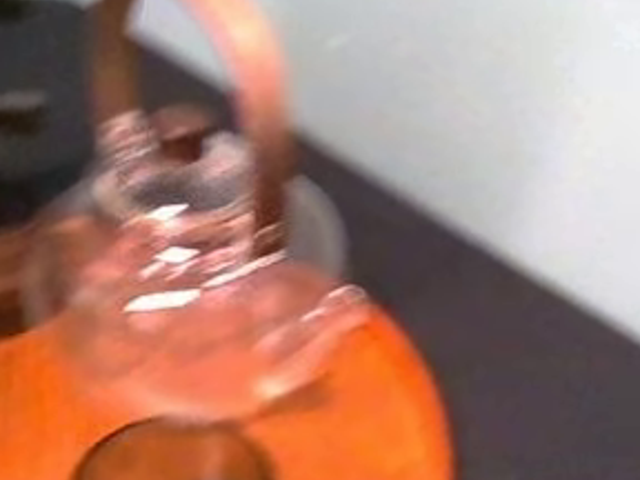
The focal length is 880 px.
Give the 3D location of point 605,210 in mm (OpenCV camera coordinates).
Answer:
(156, -16, 466)

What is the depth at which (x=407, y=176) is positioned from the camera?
1.958 ft

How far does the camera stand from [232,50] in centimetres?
31.8

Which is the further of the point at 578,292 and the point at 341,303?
the point at 578,292

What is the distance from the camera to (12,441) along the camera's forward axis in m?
0.38

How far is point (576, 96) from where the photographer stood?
1.506 feet

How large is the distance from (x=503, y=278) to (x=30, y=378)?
26.3 centimetres

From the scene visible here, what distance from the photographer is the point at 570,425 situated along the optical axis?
0.40 metres

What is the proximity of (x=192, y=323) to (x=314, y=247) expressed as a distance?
2.48 inches

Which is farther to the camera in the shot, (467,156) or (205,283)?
(467,156)

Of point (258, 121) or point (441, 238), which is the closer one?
point (258, 121)

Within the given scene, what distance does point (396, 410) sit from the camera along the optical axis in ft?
1.32

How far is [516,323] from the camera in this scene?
0.47 meters

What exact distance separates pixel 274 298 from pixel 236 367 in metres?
0.03

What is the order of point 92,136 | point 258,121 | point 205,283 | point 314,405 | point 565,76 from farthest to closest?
point 92,136 > point 565,76 > point 314,405 > point 205,283 > point 258,121

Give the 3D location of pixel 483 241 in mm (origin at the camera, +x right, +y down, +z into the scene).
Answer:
(104, 1, 549)

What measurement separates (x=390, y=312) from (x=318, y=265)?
11.0 centimetres

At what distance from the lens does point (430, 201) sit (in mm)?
584

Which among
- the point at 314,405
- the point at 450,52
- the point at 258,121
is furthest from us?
the point at 450,52

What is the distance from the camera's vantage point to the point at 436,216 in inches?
22.54

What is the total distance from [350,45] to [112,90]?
0.763 feet

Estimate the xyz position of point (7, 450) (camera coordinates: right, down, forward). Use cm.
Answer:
(-13.0, 8.9, 37.7)

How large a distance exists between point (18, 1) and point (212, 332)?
208mm
